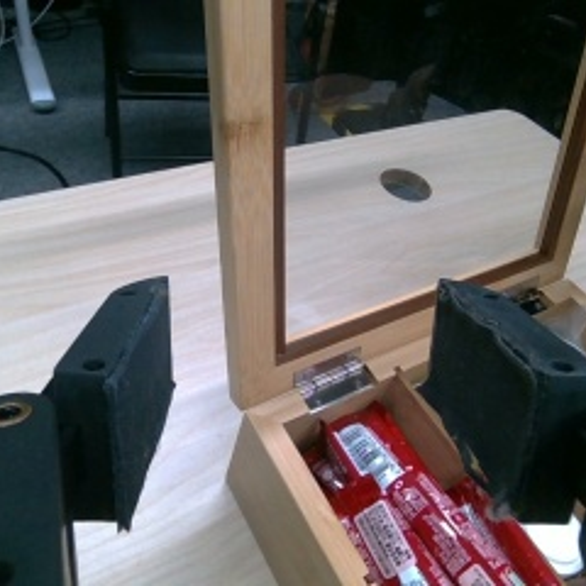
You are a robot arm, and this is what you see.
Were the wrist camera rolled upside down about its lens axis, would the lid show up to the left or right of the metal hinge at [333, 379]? left
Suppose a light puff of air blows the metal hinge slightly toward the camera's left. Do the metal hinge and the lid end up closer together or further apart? further apart
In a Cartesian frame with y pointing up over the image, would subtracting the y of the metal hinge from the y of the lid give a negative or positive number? positive
